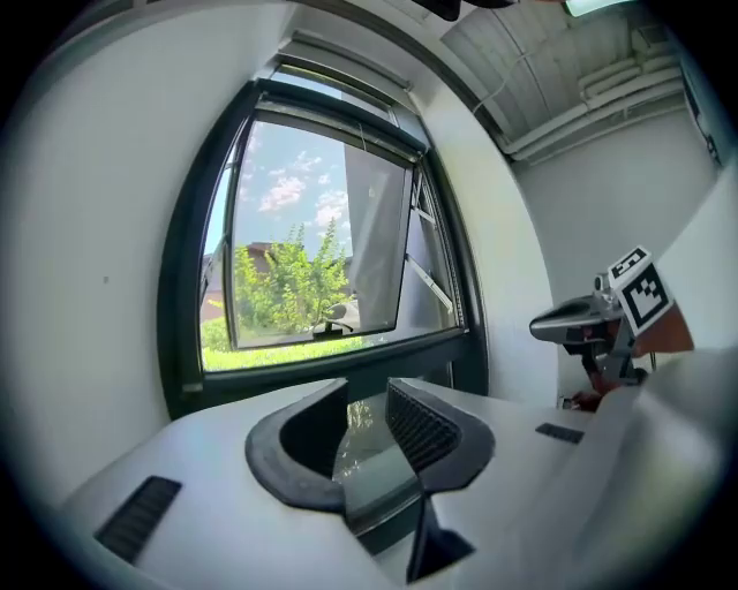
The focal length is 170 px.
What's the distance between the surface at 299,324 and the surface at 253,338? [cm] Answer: 16.5 cm
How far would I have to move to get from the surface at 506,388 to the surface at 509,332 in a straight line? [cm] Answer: 19.4 cm
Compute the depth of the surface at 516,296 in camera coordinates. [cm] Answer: 44.4 cm
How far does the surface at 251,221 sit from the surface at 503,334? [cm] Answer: 85.8 cm
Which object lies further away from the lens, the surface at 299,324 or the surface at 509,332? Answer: the surface at 299,324
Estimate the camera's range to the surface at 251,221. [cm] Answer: 44.5 cm
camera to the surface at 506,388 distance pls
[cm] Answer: 45.1 cm
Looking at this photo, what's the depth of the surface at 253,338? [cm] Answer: 51.1 cm
